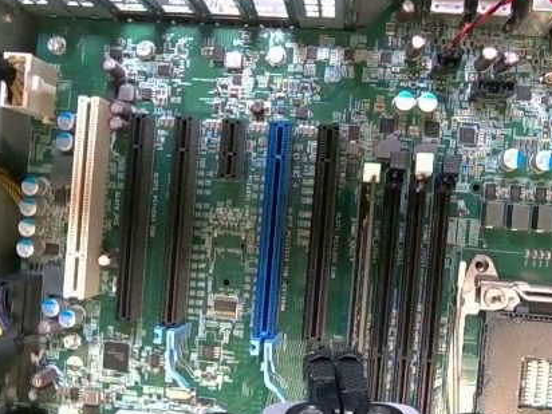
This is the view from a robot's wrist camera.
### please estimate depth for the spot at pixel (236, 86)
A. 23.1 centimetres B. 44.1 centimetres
A

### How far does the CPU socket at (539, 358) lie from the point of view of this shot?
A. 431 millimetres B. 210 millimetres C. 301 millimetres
B

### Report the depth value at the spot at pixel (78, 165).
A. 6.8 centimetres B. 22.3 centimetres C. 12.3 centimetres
B

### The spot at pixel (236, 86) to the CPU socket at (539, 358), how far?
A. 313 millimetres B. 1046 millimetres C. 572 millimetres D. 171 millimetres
D

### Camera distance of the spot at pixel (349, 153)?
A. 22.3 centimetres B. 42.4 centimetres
A

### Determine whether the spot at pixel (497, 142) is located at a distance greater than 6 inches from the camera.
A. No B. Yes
B

